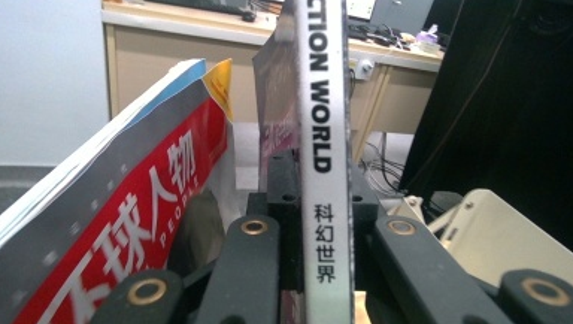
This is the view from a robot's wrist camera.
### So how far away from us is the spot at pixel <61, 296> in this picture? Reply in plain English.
The spot at pixel <61, 296> sits 8.3 cm from the camera.

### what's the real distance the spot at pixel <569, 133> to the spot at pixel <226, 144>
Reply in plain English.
The vector from the spot at pixel <569, 133> to the spot at pixel <226, 144> has a length of 146.1 cm.

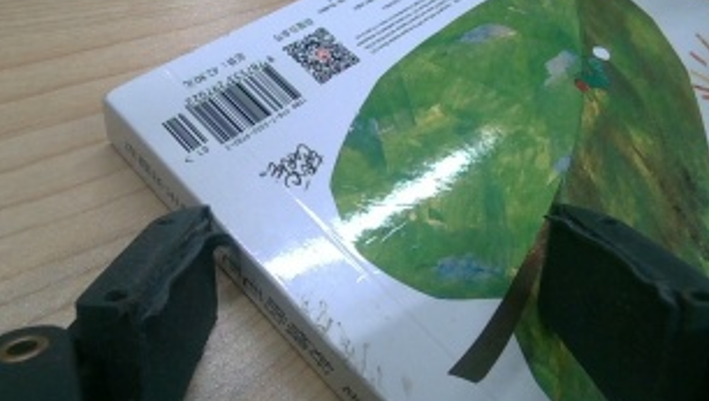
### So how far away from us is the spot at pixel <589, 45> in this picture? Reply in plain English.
The spot at pixel <589, 45> sits 15.4 cm from the camera.

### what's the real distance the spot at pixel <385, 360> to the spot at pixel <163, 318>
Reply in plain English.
The vector from the spot at pixel <385, 360> to the spot at pixel <163, 318> has a length of 3.7 cm.

